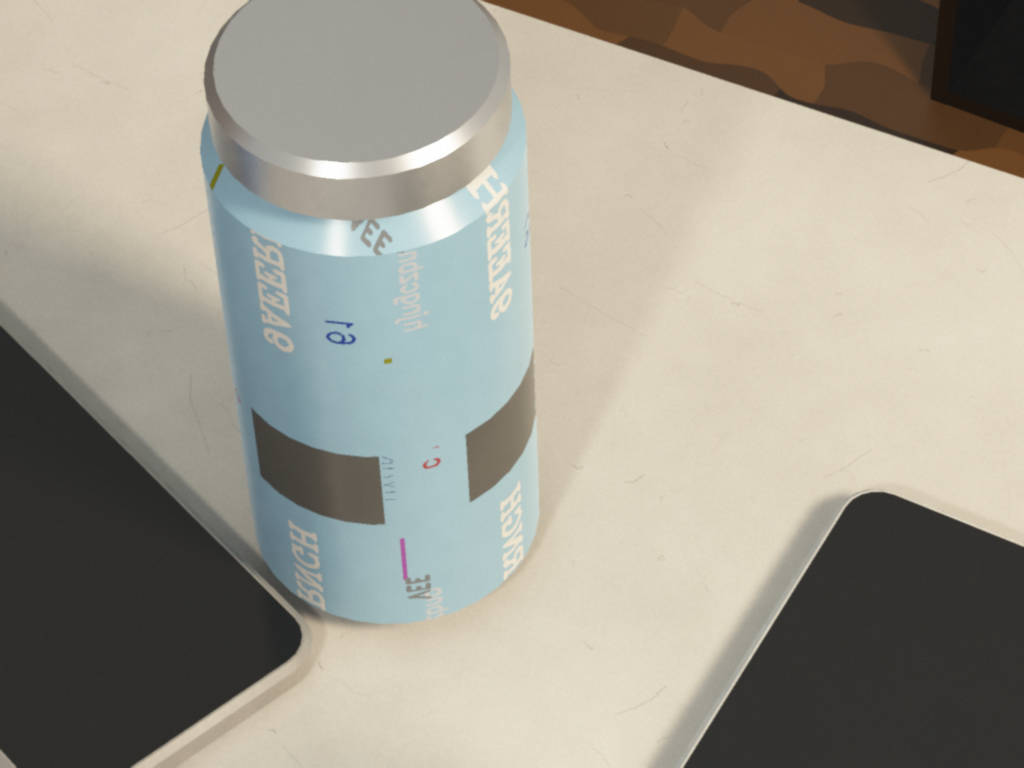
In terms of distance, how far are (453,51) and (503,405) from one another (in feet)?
0.27

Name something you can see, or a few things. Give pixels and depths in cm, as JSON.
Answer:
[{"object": "jar", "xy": [376, 297], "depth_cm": 60.7}]

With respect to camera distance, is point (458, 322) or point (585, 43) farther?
point (585, 43)

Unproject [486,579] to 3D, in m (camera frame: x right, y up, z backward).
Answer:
(-0.005, -0.041, -0.685)

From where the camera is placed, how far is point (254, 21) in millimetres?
611

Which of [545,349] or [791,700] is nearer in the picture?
[791,700]

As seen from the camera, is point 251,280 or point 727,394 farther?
point 727,394

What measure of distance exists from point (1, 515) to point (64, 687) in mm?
49

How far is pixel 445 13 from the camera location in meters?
0.61

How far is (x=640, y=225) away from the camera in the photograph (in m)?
0.77

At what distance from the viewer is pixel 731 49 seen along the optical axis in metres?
2.17

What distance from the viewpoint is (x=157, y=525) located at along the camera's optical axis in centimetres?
70.1

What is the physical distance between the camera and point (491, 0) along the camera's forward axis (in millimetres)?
2213

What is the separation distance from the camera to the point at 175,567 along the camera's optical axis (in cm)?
69.3

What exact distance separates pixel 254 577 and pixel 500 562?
0.174 feet

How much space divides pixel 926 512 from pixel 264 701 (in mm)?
148

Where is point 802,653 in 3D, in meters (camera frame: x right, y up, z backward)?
(0.060, -0.056, -0.674)

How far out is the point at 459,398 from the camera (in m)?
0.64
